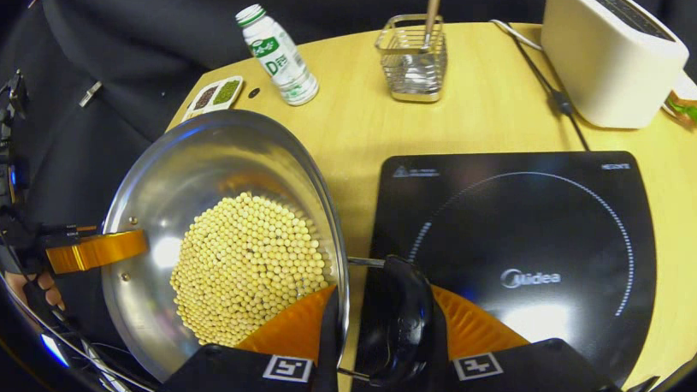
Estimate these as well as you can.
How much distance lies between pixel (213, 286) and pixel (460, 354), point to point, in centimetres?
about 21.9 centimetres
Compare the depth of pixel (302, 195) and pixel (480, 134); which is closer to the camera?
pixel (302, 195)
how far behind pixel (460, 354), depth-wise, is pixel (213, 286), in centimetres?
about 14.5 centimetres
How far do you reckon pixel (423, 35) is from pixel (480, 134), in centimetres?
about 19.4 centimetres
